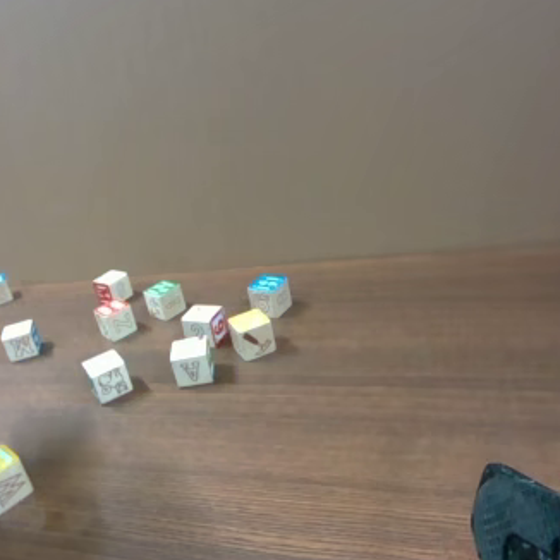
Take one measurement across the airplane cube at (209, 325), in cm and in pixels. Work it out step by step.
True size ≈ 3.9 cm
Endpoints: (182, 325), (225, 325)
Apparent size = 225 - 182 = 43 px
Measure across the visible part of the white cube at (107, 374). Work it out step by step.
True size ≈ 3.7 cm
Endpoints: (100, 356), (117, 397)
Apparent size = √((117 - 100)² + (397 - 356)²) = 44 px
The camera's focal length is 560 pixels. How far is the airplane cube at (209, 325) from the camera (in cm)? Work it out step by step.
Distance from the camera = focal length · true size / apparent size = 560 · 3.9 / 43 = 50.8 cm
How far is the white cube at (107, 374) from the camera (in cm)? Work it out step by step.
Distance from the camera = focal length · true size / apparent size = 560 · 3.7 / 44 = 47.1 cm
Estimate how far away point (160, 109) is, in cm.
60.6
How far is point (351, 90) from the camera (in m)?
0.54
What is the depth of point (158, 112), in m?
0.61
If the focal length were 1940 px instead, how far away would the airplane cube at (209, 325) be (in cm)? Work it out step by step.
Distance from the camera = focal length · true size / apparent size = 1940 · 3.9 / 43 = 176.0 cm
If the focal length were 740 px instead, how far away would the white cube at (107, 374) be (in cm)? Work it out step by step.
Distance from the camera = focal length · true size / apparent size = 740 · 3.7 / 44 = 62.2 cm
